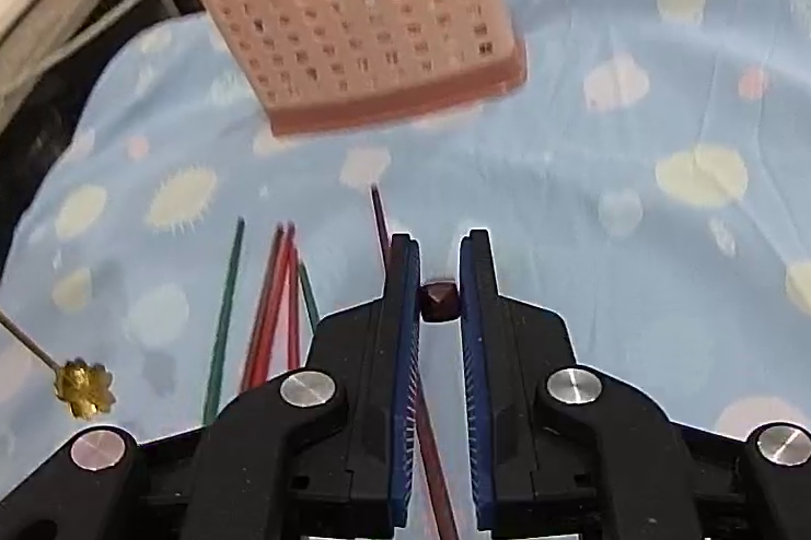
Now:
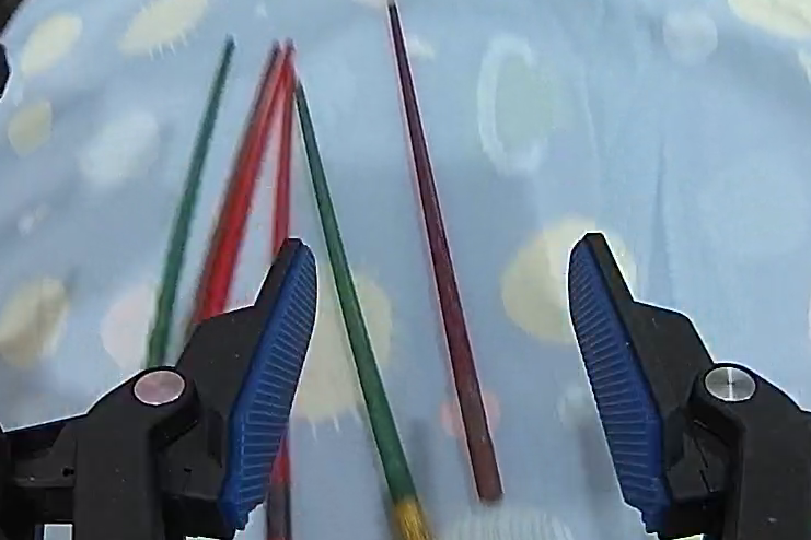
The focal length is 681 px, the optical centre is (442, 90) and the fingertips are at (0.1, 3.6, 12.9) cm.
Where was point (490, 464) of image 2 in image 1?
out of view
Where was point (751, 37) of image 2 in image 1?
[672, 211]
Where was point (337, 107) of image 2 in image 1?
[333, 281]
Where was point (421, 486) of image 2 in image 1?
out of view
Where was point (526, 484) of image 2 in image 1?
out of view
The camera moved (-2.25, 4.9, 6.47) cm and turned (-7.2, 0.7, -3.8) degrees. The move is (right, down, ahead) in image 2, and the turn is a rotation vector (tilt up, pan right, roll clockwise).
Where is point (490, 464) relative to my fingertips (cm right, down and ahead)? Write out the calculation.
Match in image 1: out of view, so can't triangulate
Depth by eye ≈ 18.6 cm
Right of the camera ≈ 1.5 cm
Down from the camera ≈ 11.5 cm
From the fingertips = (right, down, depth) − fingertips = (1.5, 11.5, 18.6) − (0.1, 3.6, 12.9) = (1.4, 7.9, 5.7) cm
Is that point where the fingertips would close? no
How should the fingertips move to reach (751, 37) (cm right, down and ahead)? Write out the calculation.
Match in image 1: (672, 211)
Lens distortion: too large to triangulate
Depth by eye ≈ 26.5 cm
Right of the camera ≈ 13.0 cm
Down from the camera ≈ -2.2 cm
From the fingertips = (right, down, depth) − fingertips = (13.0, -2.2, 26.5) − (0.1, 3.6, 12.9) = (12.9, -5.8, 13.6) cm
Is that point where the fingertips would close? no
